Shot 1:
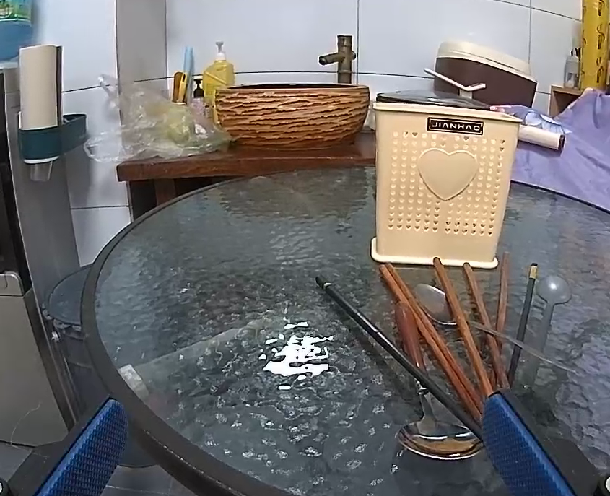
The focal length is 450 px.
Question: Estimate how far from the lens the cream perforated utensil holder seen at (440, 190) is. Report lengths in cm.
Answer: 40.8

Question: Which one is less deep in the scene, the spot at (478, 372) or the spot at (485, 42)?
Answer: spot at (478, 372)

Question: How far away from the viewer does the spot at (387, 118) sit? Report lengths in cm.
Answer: 38.8

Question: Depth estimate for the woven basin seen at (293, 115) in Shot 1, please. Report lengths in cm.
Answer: 92.9

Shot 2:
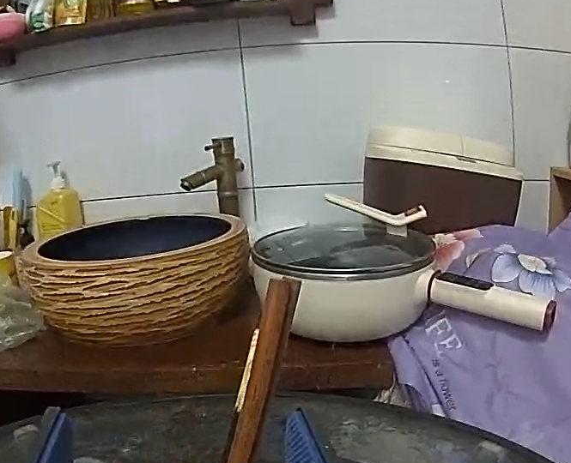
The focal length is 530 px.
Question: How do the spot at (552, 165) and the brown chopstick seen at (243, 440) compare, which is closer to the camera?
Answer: brown chopstick seen at (243, 440)

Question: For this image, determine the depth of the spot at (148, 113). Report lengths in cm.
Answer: 107.8

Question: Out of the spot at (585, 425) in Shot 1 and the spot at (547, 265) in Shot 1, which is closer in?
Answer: spot at (585, 425) in Shot 1

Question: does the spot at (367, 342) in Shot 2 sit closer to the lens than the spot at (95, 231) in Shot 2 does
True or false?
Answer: True.

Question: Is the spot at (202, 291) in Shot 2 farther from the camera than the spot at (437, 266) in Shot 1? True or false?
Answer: True.

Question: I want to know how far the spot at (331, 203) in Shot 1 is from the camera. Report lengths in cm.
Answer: 64.0

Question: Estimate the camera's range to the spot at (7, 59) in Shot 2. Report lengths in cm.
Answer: 101.8

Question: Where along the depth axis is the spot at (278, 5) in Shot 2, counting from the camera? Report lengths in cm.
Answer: 97.2

